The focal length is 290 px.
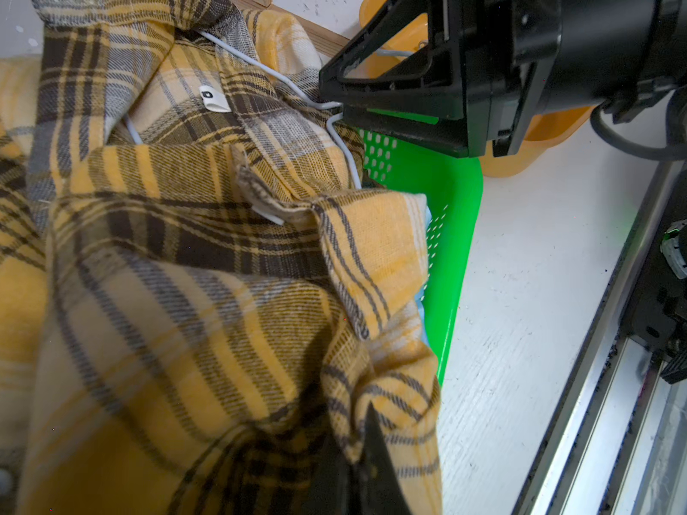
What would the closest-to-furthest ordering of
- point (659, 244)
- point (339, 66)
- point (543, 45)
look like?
point (543, 45), point (339, 66), point (659, 244)

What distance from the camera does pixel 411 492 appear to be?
0.08 meters

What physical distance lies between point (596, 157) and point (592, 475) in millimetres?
287

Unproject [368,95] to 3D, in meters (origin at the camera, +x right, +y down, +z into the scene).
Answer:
(0.012, -0.076, 0.142)

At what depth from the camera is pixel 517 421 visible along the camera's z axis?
23.4cm

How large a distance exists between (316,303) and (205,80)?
16.0 centimetres

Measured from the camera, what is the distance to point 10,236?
0.411 feet

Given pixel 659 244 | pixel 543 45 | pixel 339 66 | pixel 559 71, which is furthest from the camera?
pixel 659 244

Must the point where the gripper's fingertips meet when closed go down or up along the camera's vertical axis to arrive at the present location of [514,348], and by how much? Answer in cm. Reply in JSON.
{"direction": "down", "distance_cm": 2.5}

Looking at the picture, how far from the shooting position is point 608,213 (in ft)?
0.95

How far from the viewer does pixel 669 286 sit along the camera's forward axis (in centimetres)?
25.3

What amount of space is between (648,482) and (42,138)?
424 mm

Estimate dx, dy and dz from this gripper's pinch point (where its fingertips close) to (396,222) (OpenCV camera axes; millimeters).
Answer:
(18, -61, 7)

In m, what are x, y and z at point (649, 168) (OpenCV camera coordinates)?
(0.331, -0.090, 0.305)

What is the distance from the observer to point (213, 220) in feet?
0.40

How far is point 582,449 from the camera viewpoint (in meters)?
0.23

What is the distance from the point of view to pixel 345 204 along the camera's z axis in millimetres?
96

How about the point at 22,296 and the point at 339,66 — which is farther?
the point at 339,66

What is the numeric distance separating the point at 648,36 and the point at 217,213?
169mm

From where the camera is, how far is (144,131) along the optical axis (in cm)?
14.8

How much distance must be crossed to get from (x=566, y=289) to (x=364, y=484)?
28.6 centimetres

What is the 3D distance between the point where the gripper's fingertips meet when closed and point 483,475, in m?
0.20

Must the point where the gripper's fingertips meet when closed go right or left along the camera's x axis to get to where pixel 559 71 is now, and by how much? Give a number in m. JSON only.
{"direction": "right", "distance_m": 0.081}

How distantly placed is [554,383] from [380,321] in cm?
23.9

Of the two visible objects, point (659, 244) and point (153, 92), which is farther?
point (659, 244)

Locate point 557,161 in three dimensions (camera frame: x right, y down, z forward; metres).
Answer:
(0.232, -0.098, 0.309)

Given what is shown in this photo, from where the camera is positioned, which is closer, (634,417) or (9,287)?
(9,287)
